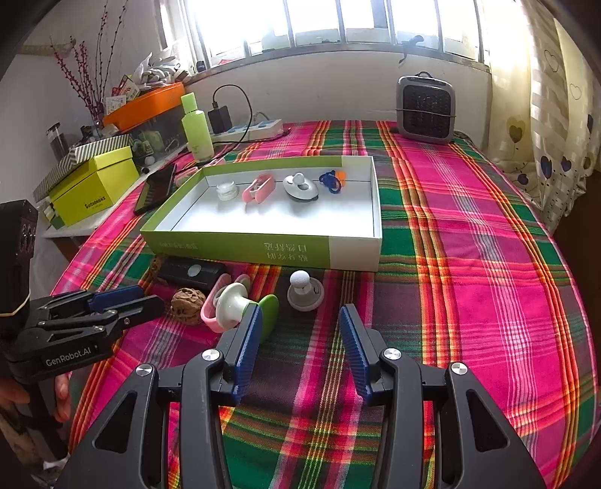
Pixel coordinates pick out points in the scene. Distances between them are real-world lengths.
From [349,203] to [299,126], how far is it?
0.370 meters

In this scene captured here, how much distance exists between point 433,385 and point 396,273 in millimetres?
118

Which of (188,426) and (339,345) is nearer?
(188,426)

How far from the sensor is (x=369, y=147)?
0.355 metres

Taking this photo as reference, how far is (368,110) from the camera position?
1.759ft

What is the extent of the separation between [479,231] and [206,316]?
10.33 inches

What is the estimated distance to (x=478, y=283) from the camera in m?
0.148

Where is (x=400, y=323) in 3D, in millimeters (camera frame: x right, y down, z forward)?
(70, 49, 142)

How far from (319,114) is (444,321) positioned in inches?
24.77

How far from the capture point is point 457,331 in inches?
4.98

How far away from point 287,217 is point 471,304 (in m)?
0.193

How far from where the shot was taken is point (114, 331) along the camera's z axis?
10.7 centimetres

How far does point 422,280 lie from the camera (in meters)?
0.162

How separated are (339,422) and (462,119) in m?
0.756

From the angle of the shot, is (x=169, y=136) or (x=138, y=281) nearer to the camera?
(x=138, y=281)

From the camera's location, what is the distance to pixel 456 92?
416 mm

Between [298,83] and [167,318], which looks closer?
[167,318]

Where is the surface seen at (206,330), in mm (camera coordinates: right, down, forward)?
(-71, 60, 160)

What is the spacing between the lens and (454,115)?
30.1 cm

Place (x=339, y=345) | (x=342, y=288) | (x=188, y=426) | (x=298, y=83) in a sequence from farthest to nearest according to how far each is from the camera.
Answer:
(x=298, y=83) → (x=342, y=288) → (x=339, y=345) → (x=188, y=426)

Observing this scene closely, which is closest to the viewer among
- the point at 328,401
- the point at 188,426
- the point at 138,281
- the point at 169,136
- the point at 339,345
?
the point at 188,426

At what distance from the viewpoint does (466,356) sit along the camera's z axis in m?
0.113

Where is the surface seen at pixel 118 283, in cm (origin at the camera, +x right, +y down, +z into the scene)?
(-21.7, 3.7, 21.4)
